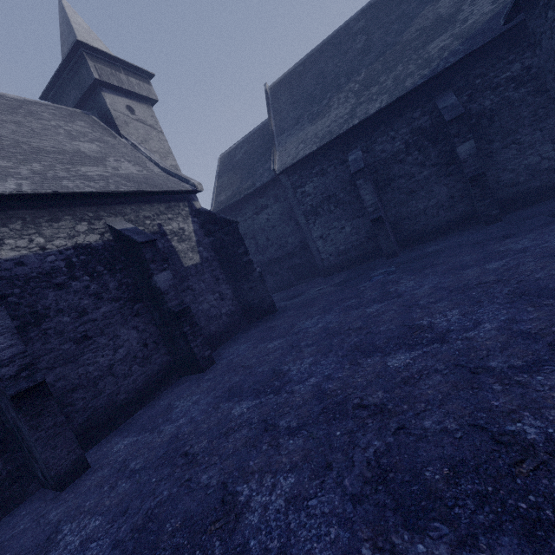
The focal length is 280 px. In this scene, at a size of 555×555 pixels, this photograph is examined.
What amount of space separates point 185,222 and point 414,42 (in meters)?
13.8

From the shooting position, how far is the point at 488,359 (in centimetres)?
406

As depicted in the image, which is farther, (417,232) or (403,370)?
(417,232)

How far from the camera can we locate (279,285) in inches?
781

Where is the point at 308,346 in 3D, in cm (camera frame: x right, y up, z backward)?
(84, -188, -758)

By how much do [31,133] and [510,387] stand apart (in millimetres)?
15410

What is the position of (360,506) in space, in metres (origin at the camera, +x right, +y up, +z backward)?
(0.84, -2.32, -2.81)

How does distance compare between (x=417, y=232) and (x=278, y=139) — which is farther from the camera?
(x=278, y=139)

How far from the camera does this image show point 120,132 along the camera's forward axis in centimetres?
1400

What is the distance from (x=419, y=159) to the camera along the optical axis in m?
13.5

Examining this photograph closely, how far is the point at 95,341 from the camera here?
8.08 metres

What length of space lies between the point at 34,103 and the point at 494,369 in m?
18.3

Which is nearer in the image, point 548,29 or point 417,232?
point 548,29

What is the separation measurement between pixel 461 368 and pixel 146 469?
5728mm

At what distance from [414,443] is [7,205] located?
10.5m

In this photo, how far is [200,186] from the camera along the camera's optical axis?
1320 centimetres

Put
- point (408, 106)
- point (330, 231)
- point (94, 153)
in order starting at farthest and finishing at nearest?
point (330, 231) → point (408, 106) → point (94, 153)

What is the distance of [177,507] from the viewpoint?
3.89 m

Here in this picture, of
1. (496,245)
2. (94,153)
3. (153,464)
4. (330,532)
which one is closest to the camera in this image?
(330,532)

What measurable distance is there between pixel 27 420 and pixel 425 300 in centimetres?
928

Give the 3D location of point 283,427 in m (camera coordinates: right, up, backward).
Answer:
(0.09, -2.49, -4.61)

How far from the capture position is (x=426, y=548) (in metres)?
2.26

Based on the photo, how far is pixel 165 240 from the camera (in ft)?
36.8
